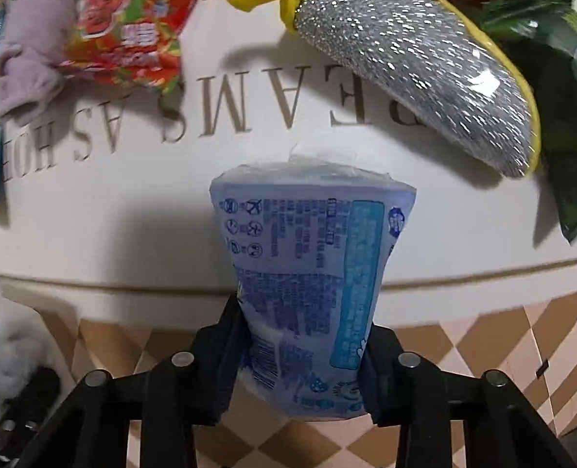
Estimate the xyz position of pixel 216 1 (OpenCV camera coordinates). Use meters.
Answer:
(-0.034, -0.107, 0.104)

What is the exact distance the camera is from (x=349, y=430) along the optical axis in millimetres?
150

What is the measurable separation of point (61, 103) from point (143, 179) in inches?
3.04

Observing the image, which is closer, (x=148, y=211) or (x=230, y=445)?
(x=148, y=211)

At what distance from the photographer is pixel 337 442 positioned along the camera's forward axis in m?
0.154

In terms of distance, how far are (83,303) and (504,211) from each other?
0.234 metres

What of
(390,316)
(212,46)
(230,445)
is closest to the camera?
(212,46)

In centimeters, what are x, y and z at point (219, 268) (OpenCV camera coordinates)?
(-3.1, 1.6, 13.2)

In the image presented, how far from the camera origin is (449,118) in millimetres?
89

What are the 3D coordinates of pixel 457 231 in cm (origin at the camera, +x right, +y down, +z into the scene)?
(7.6, -0.1, 12.0)

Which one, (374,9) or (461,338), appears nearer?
(374,9)

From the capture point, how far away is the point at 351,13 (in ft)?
0.257

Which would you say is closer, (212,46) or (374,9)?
(374,9)

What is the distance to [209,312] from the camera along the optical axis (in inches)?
5.44

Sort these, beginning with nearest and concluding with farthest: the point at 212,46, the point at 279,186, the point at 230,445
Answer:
the point at 279,186, the point at 212,46, the point at 230,445

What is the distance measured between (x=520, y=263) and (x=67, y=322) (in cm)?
27.0

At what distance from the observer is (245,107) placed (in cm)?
11.6

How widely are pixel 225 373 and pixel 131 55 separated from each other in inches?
4.93

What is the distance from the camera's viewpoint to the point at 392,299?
129 mm

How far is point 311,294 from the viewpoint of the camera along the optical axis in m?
0.079

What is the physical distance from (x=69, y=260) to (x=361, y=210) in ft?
0.537

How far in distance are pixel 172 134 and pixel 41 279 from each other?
0.138 metres

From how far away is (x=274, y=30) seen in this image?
0.106 m
